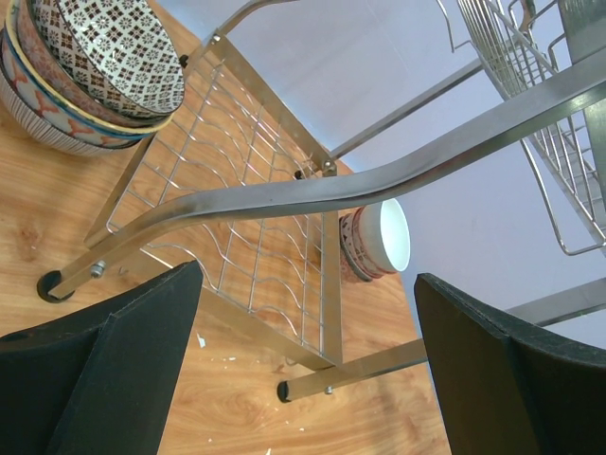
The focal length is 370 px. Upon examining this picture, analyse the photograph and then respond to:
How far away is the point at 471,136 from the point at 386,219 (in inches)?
15.11

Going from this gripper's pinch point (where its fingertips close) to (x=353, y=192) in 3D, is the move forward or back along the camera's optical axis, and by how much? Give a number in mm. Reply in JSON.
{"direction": "forward", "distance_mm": 41}

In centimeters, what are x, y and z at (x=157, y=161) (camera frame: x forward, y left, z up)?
(40.8, 16.7, 7.7)

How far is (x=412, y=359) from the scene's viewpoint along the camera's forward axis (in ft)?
1.12

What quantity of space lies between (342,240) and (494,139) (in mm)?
418

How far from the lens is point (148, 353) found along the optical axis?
104 mm

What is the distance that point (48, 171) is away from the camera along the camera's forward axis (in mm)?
302

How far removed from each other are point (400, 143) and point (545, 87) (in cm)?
80.0

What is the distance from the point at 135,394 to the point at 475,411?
89 mm

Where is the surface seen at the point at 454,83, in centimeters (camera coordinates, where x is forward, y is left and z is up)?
(54.1, -21.6, 21.7)

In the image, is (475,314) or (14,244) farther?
(14,244)

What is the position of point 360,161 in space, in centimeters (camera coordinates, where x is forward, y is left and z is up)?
(97.9, -13.6, 18.3)

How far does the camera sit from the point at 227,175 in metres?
0.50

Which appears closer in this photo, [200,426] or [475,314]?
[475,314]

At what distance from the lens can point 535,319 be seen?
285mm

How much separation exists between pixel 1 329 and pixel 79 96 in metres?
0.16

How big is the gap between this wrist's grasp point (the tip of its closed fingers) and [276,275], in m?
0.36

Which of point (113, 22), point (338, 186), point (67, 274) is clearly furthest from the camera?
point (113, 22)

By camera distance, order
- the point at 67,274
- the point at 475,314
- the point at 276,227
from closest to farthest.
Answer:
the point at 475,314
the point at 67,274
the point at 276,227

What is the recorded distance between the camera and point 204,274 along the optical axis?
397mm

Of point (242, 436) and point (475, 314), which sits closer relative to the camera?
point (475, 314)

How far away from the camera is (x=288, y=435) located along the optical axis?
400 mm

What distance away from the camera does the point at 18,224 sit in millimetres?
268

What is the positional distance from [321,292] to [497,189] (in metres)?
0.65

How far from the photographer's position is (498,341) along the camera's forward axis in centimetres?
8.4

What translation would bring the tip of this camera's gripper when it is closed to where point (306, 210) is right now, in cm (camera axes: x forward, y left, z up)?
(4.7, 0.1, 2.9)

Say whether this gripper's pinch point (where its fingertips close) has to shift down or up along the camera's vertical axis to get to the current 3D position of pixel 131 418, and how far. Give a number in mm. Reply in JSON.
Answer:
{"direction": "down", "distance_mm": 30}
